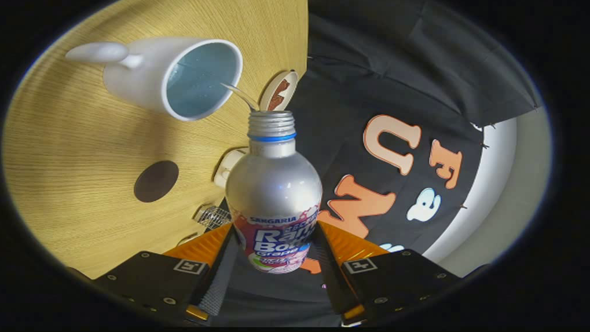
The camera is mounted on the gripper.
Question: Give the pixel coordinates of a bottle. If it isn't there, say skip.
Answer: (x=274, y=196)

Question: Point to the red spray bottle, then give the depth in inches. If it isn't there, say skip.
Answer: skip

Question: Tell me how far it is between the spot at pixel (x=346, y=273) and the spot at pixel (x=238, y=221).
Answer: Close to 3.1 inches.

